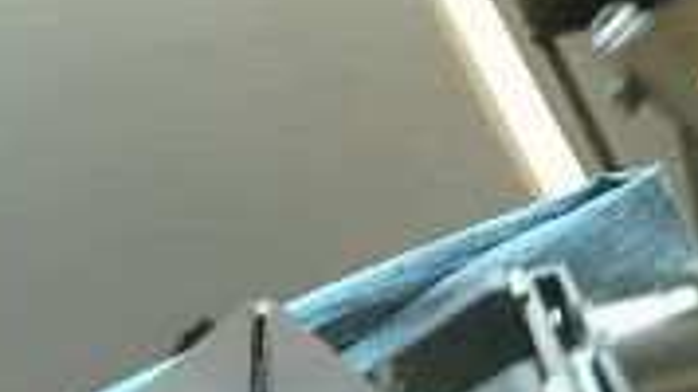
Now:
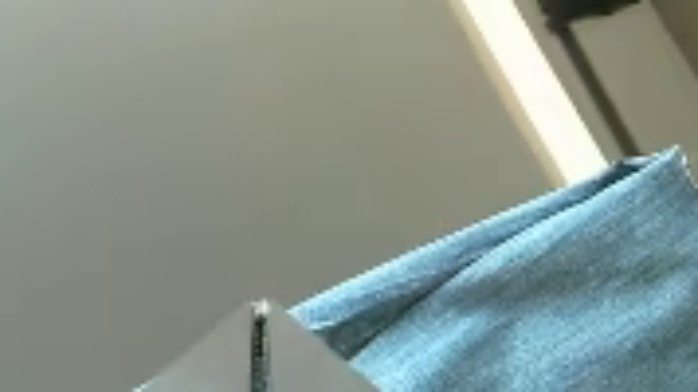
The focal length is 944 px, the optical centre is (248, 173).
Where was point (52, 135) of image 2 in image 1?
[39, 127]
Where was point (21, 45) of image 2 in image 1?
[11, 36]
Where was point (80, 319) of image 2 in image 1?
[60, 313]
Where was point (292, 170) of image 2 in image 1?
[277, 172]
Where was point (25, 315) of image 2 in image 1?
[5, 307]
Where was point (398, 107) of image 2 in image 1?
[385, 114]
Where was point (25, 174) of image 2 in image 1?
[10, 166]
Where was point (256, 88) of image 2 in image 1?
[245, 88]
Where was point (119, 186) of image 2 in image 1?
[105, 181]
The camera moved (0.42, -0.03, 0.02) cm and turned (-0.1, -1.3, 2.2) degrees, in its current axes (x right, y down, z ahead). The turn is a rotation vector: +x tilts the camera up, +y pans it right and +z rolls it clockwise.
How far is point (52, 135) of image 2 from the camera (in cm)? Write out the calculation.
In image 1: (39, 127)
Lens distortion: small
Corrected for the turn = (39, 127) rotated by (0.1, 1.3, -2.2) degrees = (60, 133)
Parallax in x = 60 − 52 = 8 px, too small to triangulate
Estimated depth ≈ 53.6 cm
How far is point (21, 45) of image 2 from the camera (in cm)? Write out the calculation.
In image 1: (11, 36)
Lens distortion: small
Corrected for the turn = (11, 36) rotated by (0.1, 1.3, -2.2) degrees = (29, 44)
Parallax in x = 29 − 21 = 8 px, too small to triangulate
Estimated depth ≈ 55.2 cm
